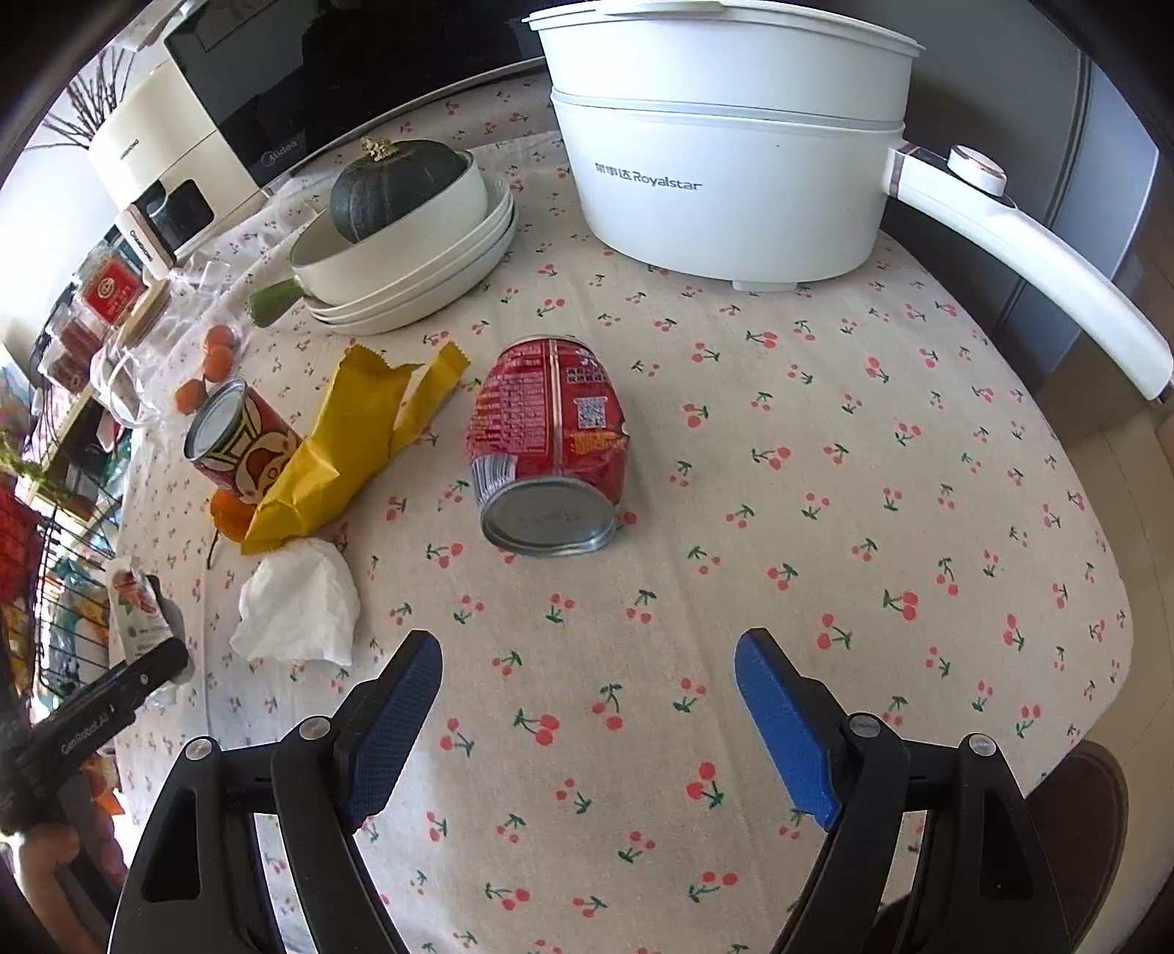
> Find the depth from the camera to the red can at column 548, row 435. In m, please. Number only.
0.175
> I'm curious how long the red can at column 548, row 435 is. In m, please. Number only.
0.091
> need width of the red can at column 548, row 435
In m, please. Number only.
0.064
